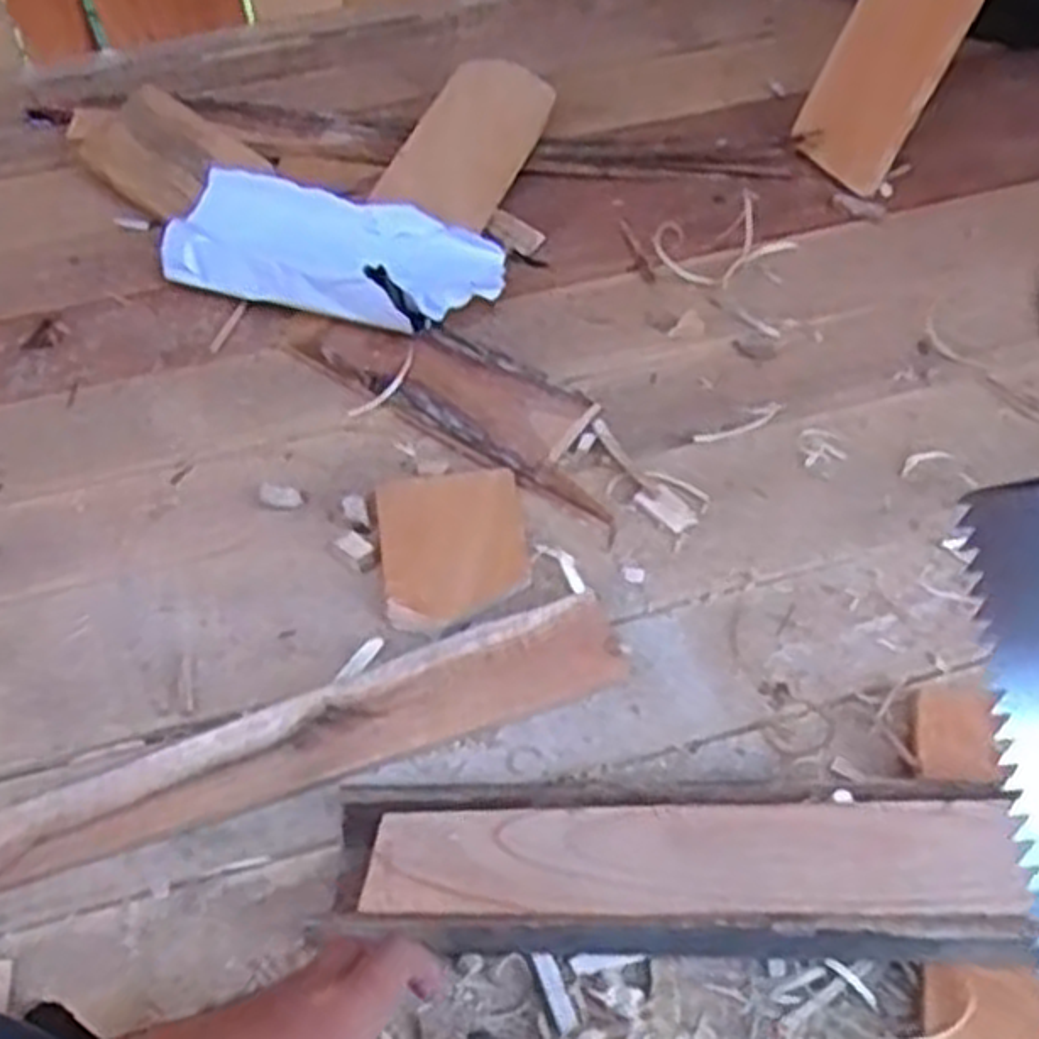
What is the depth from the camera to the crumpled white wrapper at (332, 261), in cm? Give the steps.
Opposite edges: (170, 220), (504, 290)
True size across the view ≈ 26.3 cm
Size in pixels = √((504 - 170)² + (290 - 220)²) = 341 px
Focal length ≈ 1190 px
Depth = focal length · true size / size in pixels = 1190 · 26.3 / 341 = 91.8 cm
